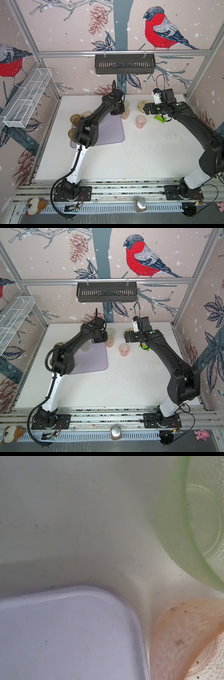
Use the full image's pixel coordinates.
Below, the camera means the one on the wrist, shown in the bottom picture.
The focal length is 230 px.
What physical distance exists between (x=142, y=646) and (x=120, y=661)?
16mm

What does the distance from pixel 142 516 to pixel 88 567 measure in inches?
1.74

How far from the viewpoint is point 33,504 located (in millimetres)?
143

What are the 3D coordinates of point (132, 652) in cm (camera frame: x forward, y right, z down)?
(14.8, 1.4, 5.1)

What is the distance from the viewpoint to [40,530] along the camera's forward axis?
0.472ft

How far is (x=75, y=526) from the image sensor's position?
14.5cm

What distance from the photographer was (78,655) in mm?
146

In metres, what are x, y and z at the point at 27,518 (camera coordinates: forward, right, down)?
(0.143, -0.044, -0.025)

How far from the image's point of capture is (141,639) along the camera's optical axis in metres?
0.147

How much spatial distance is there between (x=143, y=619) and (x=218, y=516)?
0.082 meters

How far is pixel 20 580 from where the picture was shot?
0.144 metres

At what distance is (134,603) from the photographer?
0.488 ft

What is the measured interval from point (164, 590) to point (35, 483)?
0.095 meters

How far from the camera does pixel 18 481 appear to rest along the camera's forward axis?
0.466ft

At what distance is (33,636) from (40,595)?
2.2 cm

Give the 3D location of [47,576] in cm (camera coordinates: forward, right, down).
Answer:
(14.4, -3.4, 0.4)

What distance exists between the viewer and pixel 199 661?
6.02 inches
